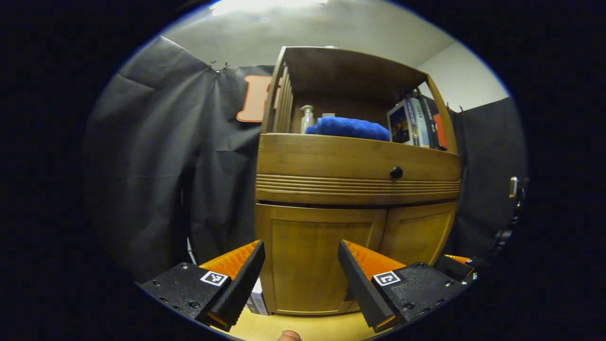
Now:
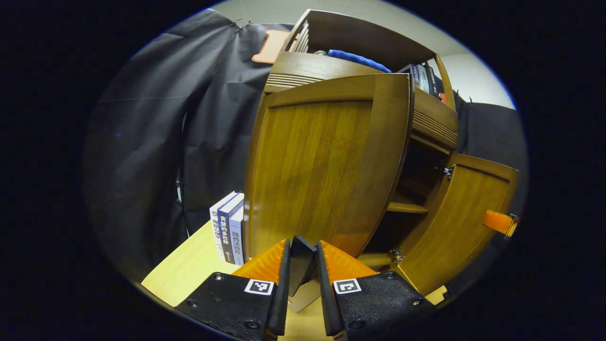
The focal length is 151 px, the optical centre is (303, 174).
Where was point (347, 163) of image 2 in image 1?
hidden
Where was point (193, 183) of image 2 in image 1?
[205, 253]
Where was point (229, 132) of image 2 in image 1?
[231, 205]
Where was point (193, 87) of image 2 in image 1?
[184, 160]
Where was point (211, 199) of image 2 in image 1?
hidden
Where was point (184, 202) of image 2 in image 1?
hidden
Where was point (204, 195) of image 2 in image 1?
hidden
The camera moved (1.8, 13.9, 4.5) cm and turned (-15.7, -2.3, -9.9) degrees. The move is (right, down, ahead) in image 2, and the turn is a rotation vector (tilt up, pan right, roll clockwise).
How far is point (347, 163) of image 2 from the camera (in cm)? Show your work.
In image 1: hidden, so can't triangulate
Depth ~ 12.4 cm
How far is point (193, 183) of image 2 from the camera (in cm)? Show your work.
In image 1: (205, 253)
Lens distortion: too large to triangulate
Depth ~ 56.1 cm
